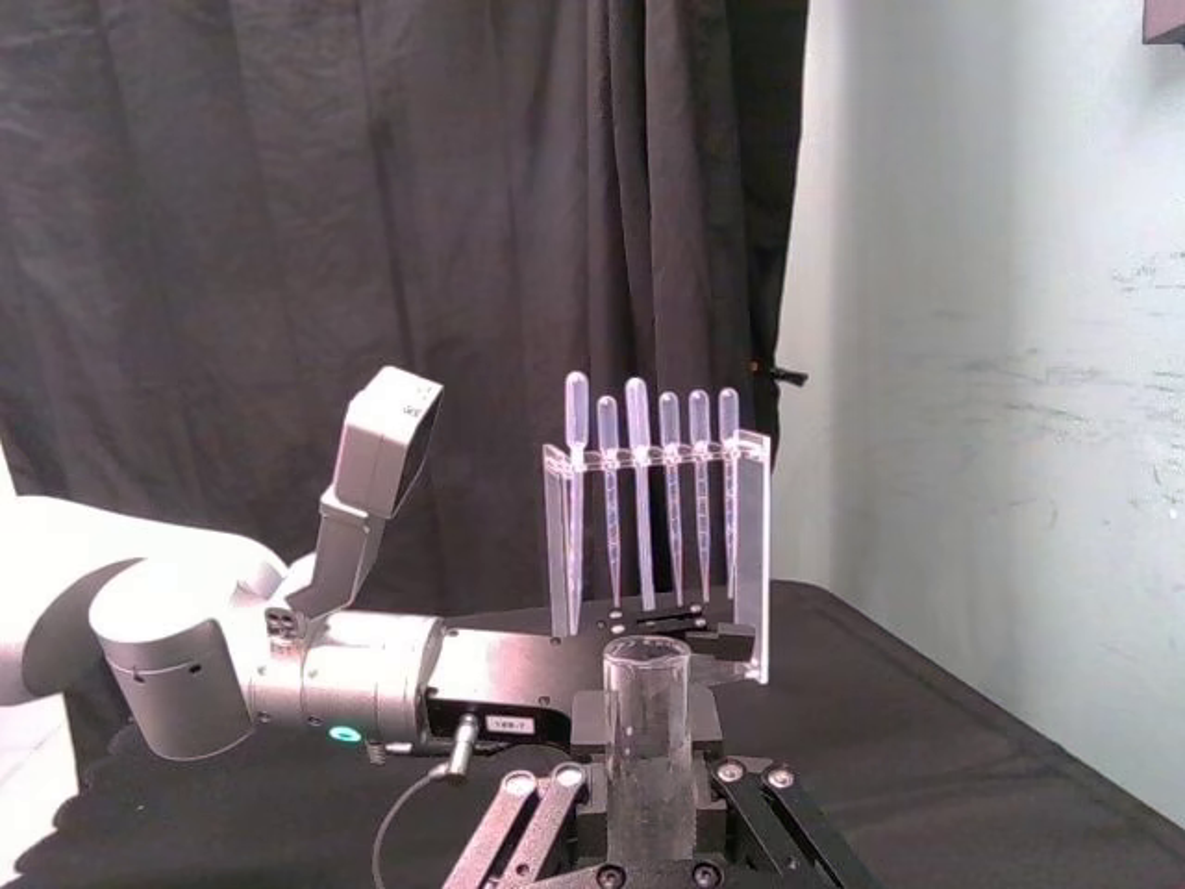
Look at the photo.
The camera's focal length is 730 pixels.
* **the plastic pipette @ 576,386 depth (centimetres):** 48.6
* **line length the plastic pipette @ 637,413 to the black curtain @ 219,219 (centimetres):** 93.1
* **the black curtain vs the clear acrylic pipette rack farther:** black curtain
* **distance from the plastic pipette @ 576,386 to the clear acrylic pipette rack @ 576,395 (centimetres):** 0.6
